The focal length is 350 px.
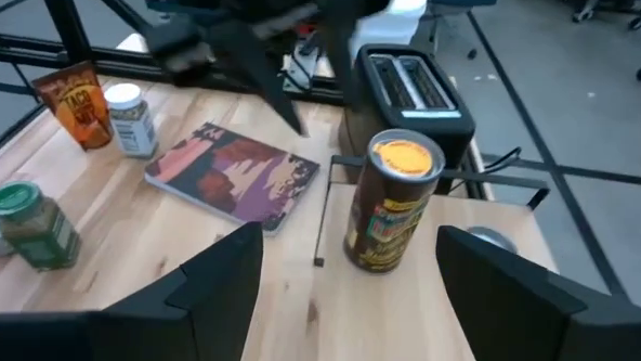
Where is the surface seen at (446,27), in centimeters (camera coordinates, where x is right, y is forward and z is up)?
(105.9, 292.4, 128.3)

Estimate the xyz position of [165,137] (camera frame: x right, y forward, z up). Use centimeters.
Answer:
(-25.9, 58.0, 7.2)

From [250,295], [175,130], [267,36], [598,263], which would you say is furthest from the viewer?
[598,263]

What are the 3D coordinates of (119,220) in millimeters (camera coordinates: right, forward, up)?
(-265, 458, -53)

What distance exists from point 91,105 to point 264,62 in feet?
1.41

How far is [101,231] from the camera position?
0.45 metres

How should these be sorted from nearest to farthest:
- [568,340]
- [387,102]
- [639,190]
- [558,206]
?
[568,340]
[387,102]
[558,206]
[639,190]

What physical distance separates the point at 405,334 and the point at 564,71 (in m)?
3.05

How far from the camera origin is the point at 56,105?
48.1cm

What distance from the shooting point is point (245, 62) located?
22.2 centimetres

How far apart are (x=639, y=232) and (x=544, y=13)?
8.931ft

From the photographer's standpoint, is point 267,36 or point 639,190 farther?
point 639,190

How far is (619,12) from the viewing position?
3.38 metres

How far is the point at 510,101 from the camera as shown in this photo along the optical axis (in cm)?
222.2

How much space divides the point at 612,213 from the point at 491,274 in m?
2.03

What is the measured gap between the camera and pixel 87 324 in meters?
0.04

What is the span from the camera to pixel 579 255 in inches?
56.32

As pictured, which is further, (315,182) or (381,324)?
(315,182)

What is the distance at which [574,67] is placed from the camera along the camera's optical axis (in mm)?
2629

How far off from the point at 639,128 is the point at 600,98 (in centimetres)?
32.3

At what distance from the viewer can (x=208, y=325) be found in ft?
0.21

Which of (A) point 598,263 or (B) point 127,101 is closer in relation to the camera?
(B) point 127,101

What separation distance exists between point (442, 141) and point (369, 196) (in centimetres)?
21.9
